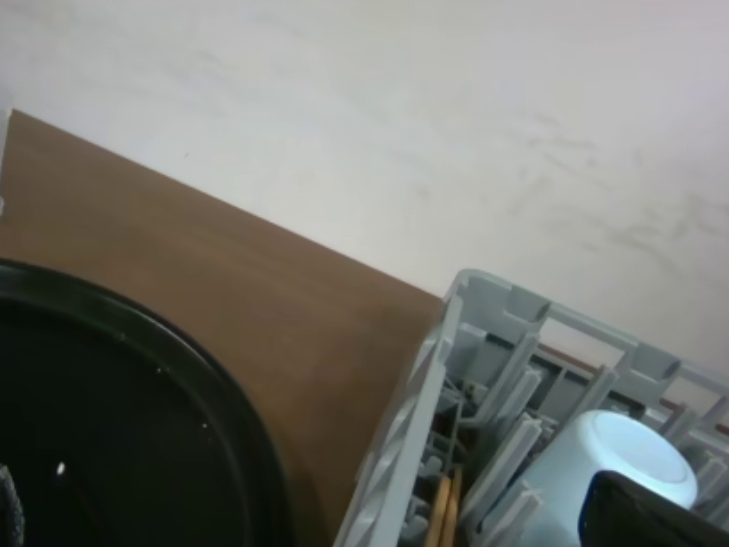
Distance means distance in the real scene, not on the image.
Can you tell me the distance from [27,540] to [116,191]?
415 mm

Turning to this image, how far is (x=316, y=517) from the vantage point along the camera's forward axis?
0.315 meters

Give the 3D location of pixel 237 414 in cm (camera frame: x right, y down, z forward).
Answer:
(-7.5, 8.3, 33.4)

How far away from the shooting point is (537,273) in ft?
2.014

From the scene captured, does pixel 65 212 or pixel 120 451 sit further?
pixel 65 212

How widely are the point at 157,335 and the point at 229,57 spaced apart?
0.355 metres

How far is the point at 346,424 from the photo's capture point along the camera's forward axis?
0.396 metres

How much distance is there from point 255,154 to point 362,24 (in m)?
0.174

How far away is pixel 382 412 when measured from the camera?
42.4cm

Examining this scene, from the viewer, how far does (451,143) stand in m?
0.588

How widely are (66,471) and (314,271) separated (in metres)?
0.343

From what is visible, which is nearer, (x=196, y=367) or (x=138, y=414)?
(x=138, y=414)

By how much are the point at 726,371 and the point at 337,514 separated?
18.19 inches

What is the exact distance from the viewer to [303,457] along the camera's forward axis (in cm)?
35.3

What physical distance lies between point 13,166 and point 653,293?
64.6cm

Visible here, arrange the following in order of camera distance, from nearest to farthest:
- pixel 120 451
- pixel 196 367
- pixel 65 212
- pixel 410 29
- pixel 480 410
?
pixel 120 451 → pixel 196 367 → pixel 480 410 → pixel 65 212 → pixel 410 29

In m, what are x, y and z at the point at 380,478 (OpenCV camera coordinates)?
(0.007, 0.091, 0.257)

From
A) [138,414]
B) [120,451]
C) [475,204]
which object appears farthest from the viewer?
[475,204]

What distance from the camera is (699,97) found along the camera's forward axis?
53.4 centimetres

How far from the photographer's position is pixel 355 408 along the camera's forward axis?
1.366 feet

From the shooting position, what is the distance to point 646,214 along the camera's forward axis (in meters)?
0.574

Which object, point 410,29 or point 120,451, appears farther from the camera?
point 410,29

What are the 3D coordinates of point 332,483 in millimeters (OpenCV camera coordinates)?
(-20, 126, 343)
